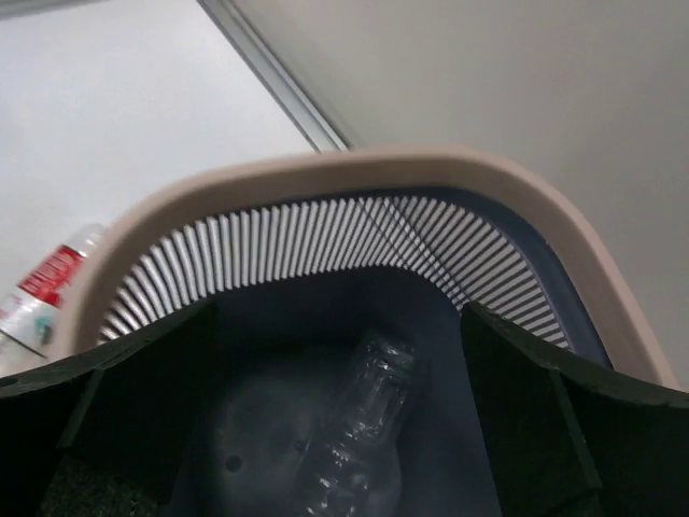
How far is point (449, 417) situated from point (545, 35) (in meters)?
0.31

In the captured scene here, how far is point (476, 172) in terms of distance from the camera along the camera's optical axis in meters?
0.22

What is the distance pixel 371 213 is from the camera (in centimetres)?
24.5

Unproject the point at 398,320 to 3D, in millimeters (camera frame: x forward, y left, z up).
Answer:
(349, -37, -54)

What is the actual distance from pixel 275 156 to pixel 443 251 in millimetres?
364

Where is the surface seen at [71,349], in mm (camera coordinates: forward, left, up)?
(152, 103, -34)

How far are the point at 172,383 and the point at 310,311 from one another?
0.23m

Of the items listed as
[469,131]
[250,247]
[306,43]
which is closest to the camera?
[250,247]

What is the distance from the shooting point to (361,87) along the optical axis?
53.9cm

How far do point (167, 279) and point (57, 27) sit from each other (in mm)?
577

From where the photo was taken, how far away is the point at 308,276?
0.970ft

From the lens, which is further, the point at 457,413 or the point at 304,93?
the point at 304,93

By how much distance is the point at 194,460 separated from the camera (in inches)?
14.25

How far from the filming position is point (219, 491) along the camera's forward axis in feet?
1.19

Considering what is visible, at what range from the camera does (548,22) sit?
321mm

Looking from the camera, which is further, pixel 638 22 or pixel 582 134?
pixel 582 134

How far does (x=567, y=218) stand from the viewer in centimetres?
21.6
